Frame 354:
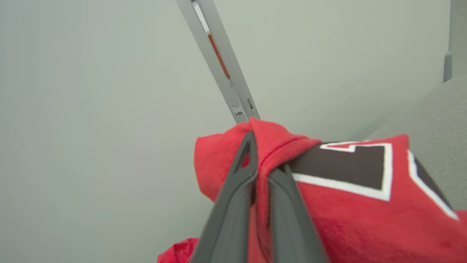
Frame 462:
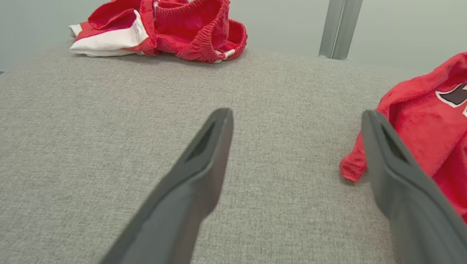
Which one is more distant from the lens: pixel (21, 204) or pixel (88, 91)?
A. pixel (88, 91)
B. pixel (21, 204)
A.
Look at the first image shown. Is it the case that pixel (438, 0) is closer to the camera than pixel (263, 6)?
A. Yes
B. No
B.
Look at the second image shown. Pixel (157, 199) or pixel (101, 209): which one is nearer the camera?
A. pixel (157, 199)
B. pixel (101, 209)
A.
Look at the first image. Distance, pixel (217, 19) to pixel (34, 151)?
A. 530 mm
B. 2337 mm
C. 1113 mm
A.
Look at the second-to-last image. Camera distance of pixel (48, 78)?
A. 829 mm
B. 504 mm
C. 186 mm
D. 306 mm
B.
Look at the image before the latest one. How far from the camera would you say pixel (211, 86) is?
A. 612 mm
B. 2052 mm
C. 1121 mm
A.
